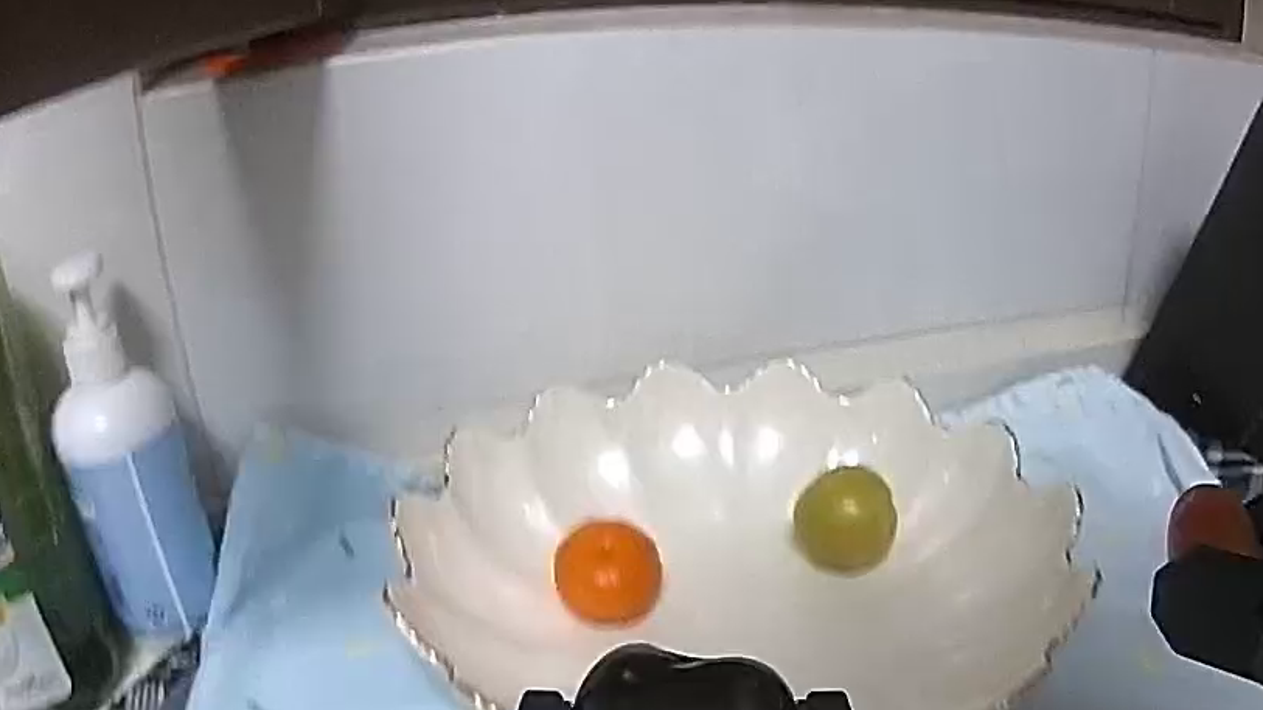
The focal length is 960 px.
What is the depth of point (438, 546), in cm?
39.3
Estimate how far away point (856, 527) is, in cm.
42.7
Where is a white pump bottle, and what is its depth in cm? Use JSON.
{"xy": [129, 477], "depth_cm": 35.7}
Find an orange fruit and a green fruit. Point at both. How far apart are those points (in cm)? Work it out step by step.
Orange fruit: pixel (605, 572), depth ≈ 40.1 cm
Green fruit: pixel (842, 522), depth ≈ 42.7 cm
Difference across the image ≈ 10.7 cm
Depth difference = 42.7 − 40.1 = 2.6 cm
Straight-line distance = √(difference across the image² + depth difference²) = √(10.7² + 2.6²) = 11.0 cm
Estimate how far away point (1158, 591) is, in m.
0.14
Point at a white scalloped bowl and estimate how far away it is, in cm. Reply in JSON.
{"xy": [943, 659], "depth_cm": 38.1}
